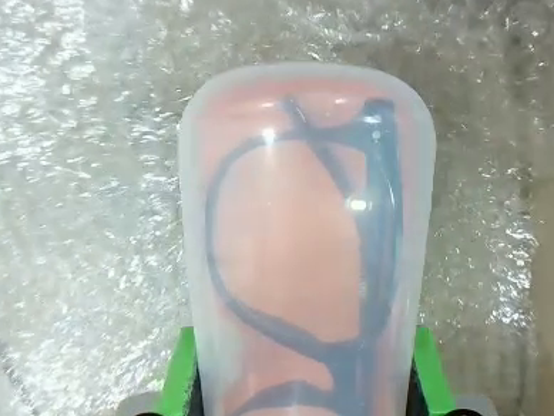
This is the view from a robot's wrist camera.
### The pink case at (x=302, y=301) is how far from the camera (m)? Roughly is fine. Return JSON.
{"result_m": 0.12}

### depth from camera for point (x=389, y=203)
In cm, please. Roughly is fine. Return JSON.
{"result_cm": 12}

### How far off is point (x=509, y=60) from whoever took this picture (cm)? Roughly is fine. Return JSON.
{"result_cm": 12}

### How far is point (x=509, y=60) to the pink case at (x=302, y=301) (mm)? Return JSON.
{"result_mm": 81}

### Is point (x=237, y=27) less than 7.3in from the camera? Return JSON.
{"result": true}

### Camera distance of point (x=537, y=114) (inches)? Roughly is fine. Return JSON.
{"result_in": 5}

